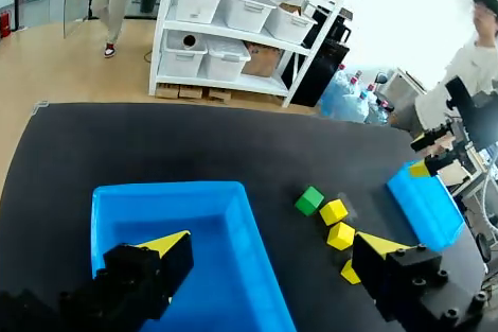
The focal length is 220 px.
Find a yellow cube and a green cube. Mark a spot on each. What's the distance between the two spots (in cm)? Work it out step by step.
Yellow cube: at (340, 239), depth ≈ 30.8 cm
Green cube: at (309, 202), depth ≈ 33.4 cm
Offset across the image ≈ 7.1 cm
Depth offset = 33.4 − 30.8 = 2.6 cm
Total distance = √(offset across the image² + depth offset²) = √(7.1² + 2.6²) = 7.6 cm
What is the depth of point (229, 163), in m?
0.356
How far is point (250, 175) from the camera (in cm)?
35.9
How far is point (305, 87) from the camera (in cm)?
184.6
